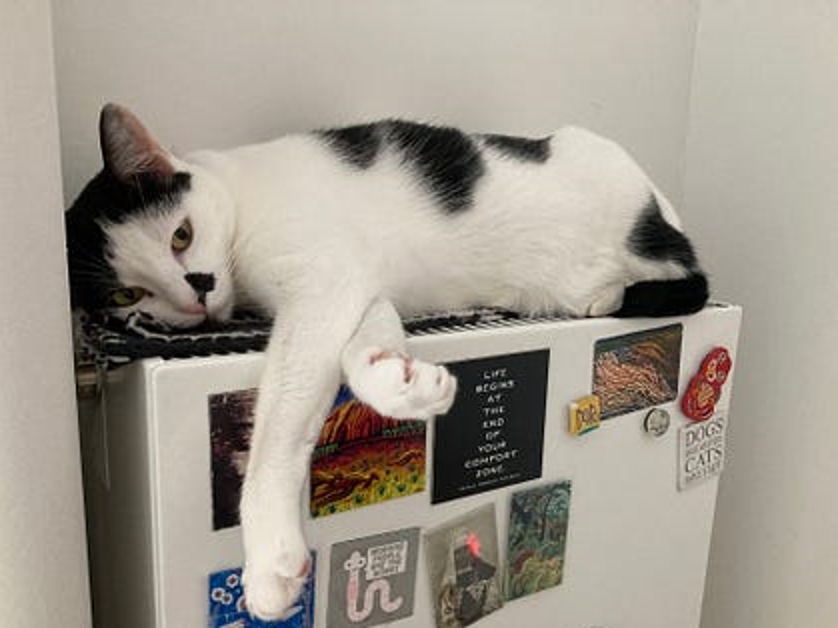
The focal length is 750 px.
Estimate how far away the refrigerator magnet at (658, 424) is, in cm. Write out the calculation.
Opposite edges: (657, 407), (657, 438)
Actual span ≈ 3.5 cm
Span in the image = 438 - 407 = 31 px
Depth = focal length × actual span / span in the image = 750 × 3.5 / 31 = 84.7 cm
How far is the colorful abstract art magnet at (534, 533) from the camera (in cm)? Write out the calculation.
Opposite edges: (542, 484), (532, 594)
Actual span ≈ 11.8 cm
Span in the image = √((542 - 532)² + (594 - 484)²) = 110 px
Depth = focal length × actual span / span in the image = 750 × 11.8 / 110 = 80.5 cm
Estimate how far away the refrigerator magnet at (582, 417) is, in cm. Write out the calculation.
Opposite edges: (584, 396), (584, 434)
Actual span ≈ 4.0 cm
Span in the image = 434 - 396 = 38 px
Depth = focal length × actual span / span in the image = 750 × 4.0 / 38 = 78.9 cm
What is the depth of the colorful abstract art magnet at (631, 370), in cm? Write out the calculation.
Opposite edges: (680, 324), (602, 419)
Actual span ≈ 13.6 cm
Span in the image = √((680 - 602)² + (419 - 324)²) = 123 px
Depth = focal length × actual span / span in the image = 750 × 13.6 / 123 = 82.9 cm
